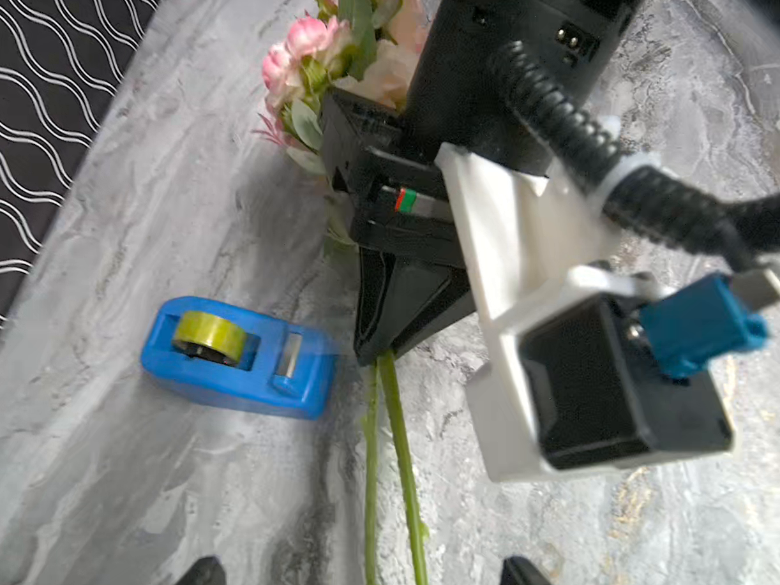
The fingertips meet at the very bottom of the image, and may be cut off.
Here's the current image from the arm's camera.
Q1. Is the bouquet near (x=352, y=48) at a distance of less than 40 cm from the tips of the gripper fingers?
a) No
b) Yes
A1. b) Yes

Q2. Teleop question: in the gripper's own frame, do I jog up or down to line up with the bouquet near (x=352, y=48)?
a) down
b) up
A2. b) up

